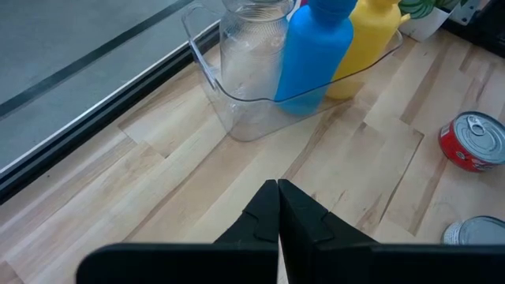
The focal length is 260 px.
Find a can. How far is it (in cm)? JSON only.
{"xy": [472, 135], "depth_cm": 35.8}
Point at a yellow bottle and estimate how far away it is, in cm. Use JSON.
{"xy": [375, 16], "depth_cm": 28.3}
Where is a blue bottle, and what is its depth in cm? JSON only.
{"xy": [319, 31], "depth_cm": 26.3}
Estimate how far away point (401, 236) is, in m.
0.312
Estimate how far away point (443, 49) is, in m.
0.488
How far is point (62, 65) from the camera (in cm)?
140.8
